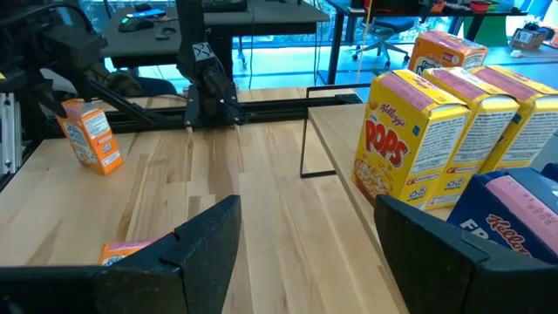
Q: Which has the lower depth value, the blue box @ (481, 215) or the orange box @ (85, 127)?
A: That would be the blue box.
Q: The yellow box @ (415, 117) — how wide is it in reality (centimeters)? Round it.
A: Looks like 8 cm.
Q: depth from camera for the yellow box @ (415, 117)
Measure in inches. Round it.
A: About 8 in.
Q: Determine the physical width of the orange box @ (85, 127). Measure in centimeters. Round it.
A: About 8 cm across.
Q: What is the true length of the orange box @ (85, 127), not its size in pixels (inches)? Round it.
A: Looks like 5 in.
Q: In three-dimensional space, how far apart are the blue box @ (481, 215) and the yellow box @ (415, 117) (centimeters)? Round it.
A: Roughly 9 cm.
